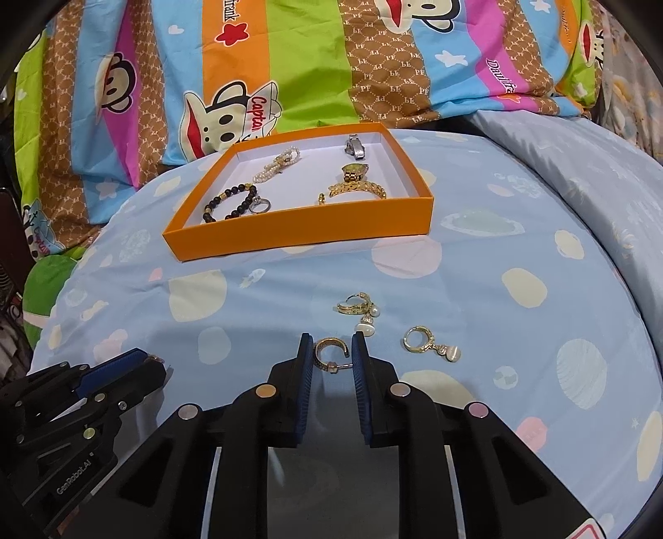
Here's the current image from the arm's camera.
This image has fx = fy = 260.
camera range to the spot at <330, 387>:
116 mm
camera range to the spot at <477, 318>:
126 mm
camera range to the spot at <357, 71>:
348 mm
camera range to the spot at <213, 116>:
365 mm
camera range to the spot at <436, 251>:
164 mm
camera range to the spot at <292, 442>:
65 mm
